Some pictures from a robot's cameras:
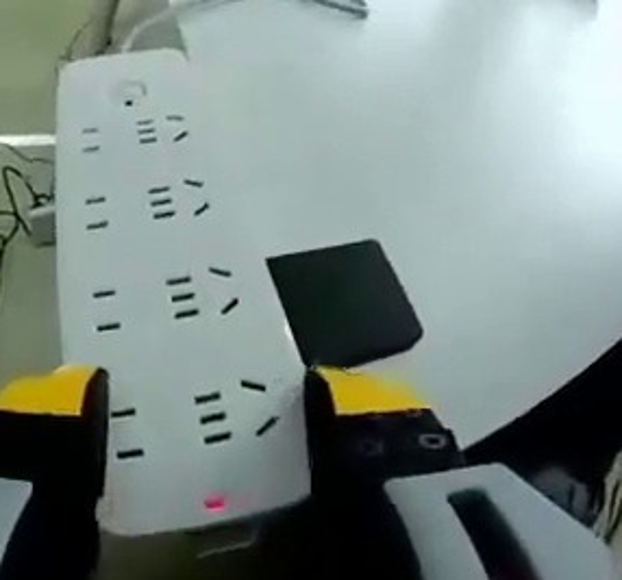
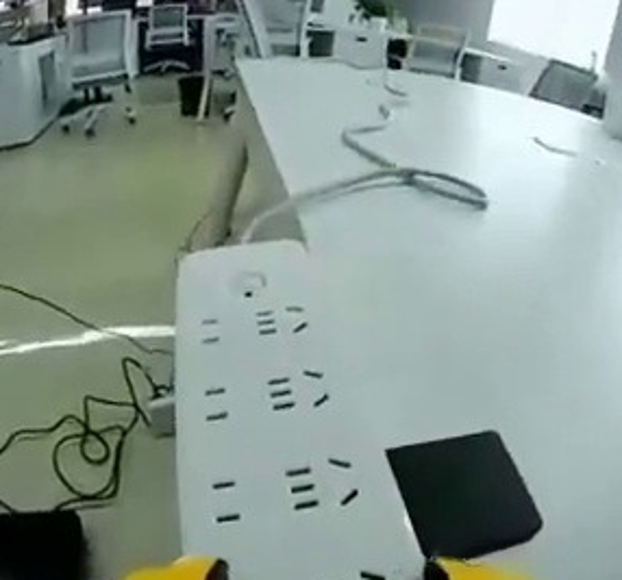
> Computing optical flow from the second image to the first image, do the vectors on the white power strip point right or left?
Left.
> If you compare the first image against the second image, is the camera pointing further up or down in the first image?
Down.
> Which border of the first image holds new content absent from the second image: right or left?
Right.
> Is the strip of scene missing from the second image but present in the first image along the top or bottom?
Bottom.
